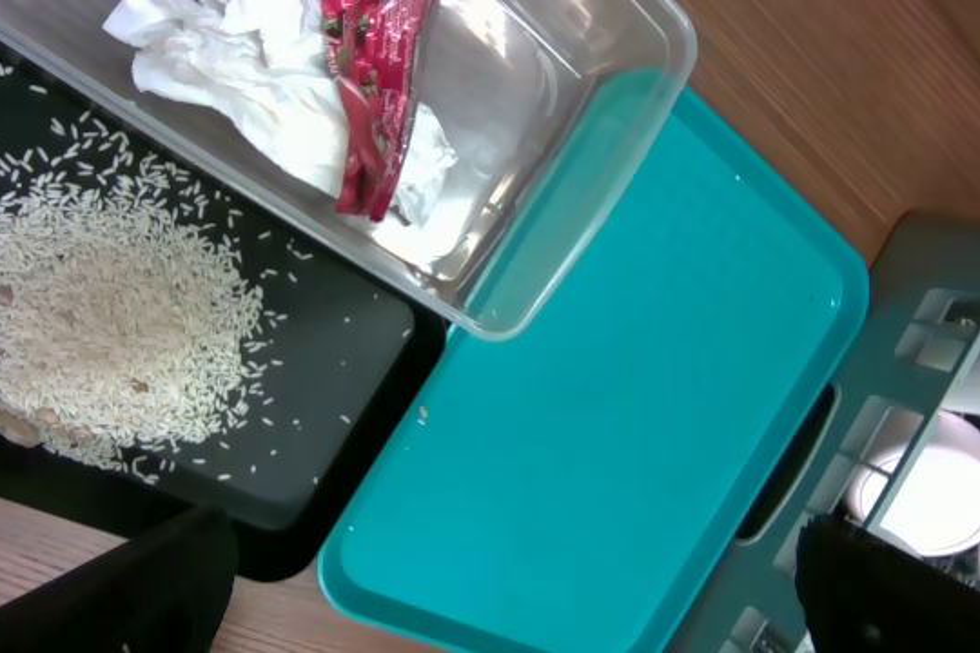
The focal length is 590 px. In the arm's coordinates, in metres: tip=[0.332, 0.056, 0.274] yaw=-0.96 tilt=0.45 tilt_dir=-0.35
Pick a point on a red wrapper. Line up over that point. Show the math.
Red wrapper: pixel (369, 26)
Spot straight below the gripper: (345, 293)
Error right in the image ≈ 0.012 m
Error up in the image ≈ 0.138 m
Image right, in the arm's axes = (cos(yaw), sin(yaw)) = (cos(-0.96), sin(-0.96)) = (0.574, -0.819)
Image up, in the arm's axes = (-sin(yaw), cos(yaw)) = (0.819, 0.574)
Move = error right * image right + error up * image up = 0.012 * (0.574, -0.819) + 0.138 * (0.819, 0.574) = (0.120, 0.069) m
Target = tip + move = (0.332, 0.056) + (0.120, 0.069) = (0.452, 0.125) m
Distance to move = sqrt(0.120^2 + 0.069^2) = 0.138 m
Lined up before moving (within 0.02 m)? 0.138 >= 0.02, so no
